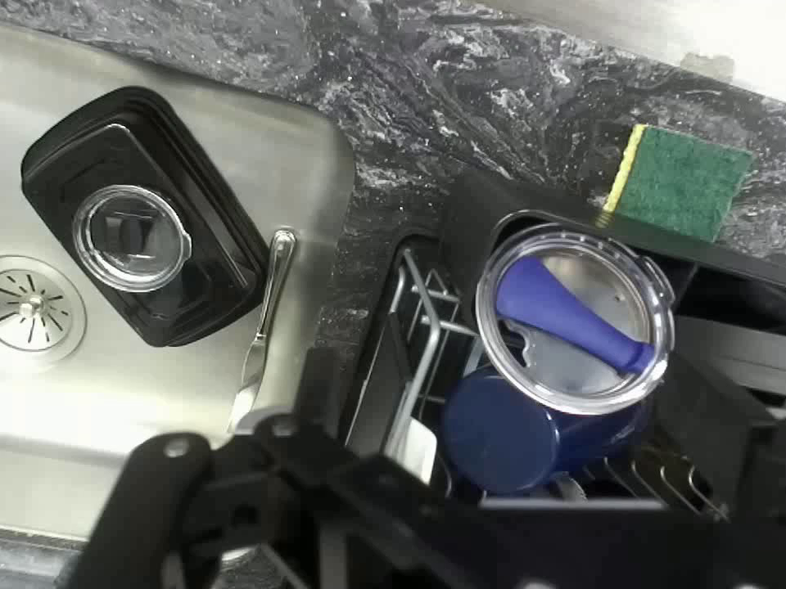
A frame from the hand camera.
- How far away from the viewer does the round lid at (130, 240) sit, in metres? Number only.
= 0.482
- I'd like to know the width of the black container at (212, 236). [metres] Number only.
= 0.136
- i need the depth for the black container at (212, 236)
[metres] Number only.
= 0.492
- Along the viewing direction, how far away is the knife at (272, 298), in metres? Number only.
= 0.566
- How long is the black container at (212, 236) please, in metres? Number only.
= 0.218
